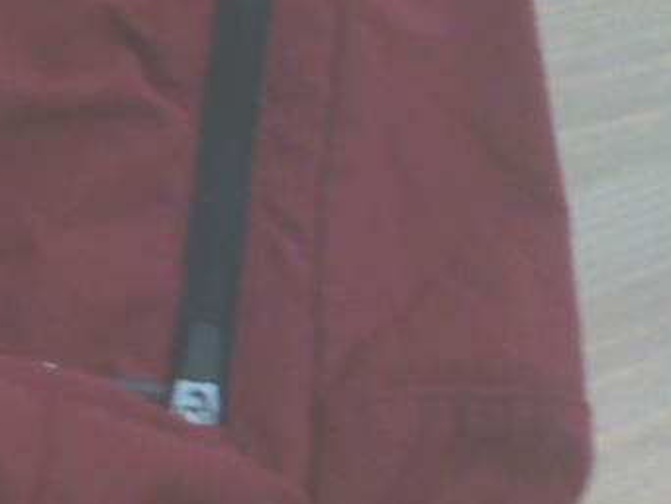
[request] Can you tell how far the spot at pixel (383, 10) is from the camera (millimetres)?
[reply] 216 millimetres
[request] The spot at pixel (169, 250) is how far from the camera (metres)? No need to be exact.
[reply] 0.19 metres
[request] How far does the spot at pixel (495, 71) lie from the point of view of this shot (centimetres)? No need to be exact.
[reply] 22 centimetres
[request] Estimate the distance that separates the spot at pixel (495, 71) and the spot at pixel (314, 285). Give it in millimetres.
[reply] 55 millimetres
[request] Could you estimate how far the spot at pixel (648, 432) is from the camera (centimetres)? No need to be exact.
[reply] 21 centimetres
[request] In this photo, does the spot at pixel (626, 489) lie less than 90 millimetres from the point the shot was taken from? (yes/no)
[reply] no
